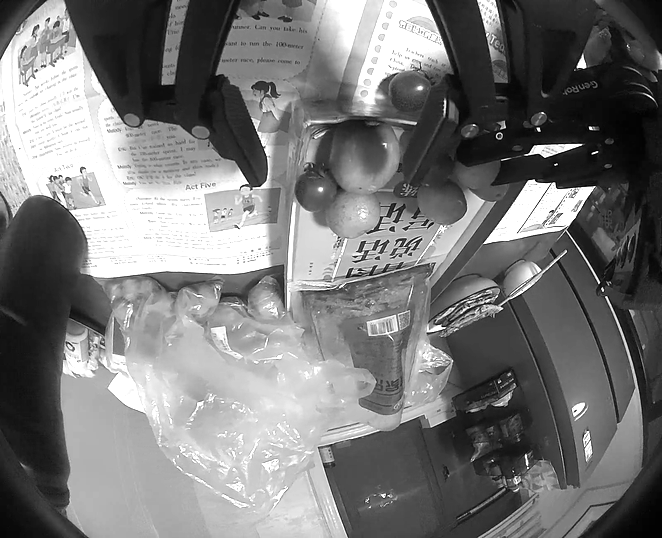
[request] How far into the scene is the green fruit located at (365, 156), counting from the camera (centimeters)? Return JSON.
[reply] {"value_cm": 13.6}
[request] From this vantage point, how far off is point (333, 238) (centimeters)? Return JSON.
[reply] {"value_cm": 24.1}
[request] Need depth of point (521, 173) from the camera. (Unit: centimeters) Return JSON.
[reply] {"value_cm": 14.5}
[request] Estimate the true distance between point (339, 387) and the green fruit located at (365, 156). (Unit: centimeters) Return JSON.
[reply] {"value_cm": 25.8}
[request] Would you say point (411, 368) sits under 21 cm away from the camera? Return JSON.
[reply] {"value": false}
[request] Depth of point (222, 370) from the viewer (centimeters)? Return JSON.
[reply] {"value_cm": 21.2}
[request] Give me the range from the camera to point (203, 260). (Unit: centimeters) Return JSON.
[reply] {"value_cm": 22.6}
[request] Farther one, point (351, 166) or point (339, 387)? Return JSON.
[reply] {"value": "point (339, 387)"}
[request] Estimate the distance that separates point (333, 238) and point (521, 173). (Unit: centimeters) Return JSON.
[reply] {"value_cm": 17.6}
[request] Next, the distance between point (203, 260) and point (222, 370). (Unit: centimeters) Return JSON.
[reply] {"value_cm": 11.0}
